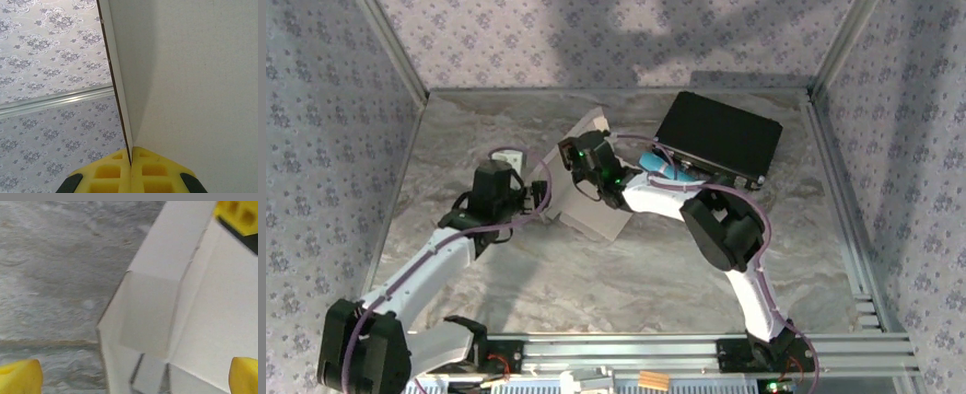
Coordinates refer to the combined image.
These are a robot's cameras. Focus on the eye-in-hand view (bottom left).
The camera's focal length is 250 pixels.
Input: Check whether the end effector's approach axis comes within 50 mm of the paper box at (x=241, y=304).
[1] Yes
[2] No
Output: [2] No
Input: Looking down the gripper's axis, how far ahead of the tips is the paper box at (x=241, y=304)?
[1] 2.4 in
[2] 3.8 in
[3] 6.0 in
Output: [3] 6.0 in
